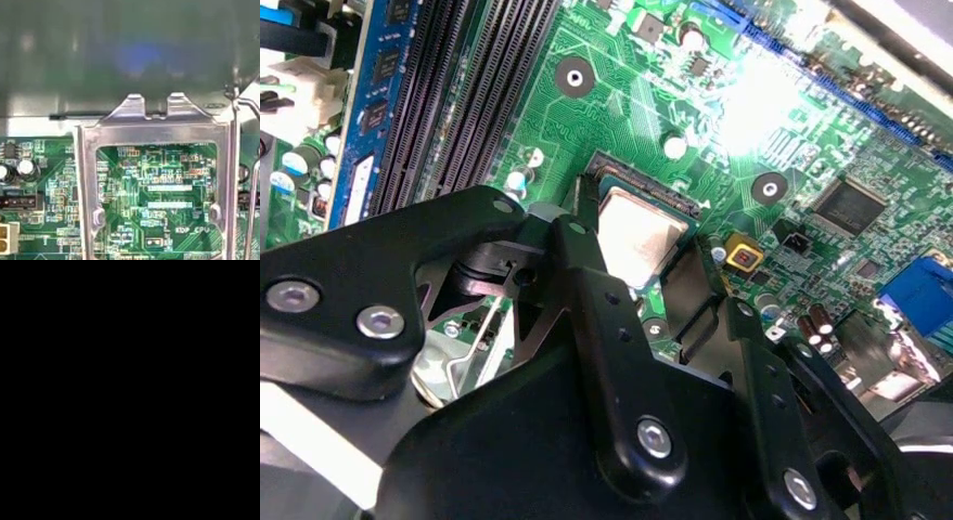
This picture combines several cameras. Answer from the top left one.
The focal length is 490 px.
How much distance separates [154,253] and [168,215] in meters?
0.01

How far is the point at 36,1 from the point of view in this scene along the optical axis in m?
0.09

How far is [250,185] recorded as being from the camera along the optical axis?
0.532ft

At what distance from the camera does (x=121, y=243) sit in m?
0.16

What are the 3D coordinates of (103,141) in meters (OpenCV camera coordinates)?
(-0.008, 0.004, 0.146)

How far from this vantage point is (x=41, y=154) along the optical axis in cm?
16.7

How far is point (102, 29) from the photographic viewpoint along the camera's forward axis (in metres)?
0.10

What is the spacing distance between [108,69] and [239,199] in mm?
65

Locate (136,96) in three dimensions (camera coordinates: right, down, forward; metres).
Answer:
(0.002, -0.009, 0.140)

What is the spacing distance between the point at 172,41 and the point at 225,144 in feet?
0.16

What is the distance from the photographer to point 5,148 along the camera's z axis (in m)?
0.17

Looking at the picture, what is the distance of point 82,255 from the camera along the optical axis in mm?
161

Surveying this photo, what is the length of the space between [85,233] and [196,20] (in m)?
0.08

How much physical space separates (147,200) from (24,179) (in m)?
0.04

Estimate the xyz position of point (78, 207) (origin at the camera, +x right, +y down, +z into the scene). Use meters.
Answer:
(-0.018, 0.027, 0.164)

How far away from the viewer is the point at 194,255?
0.16 meters

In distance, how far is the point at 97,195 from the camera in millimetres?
153
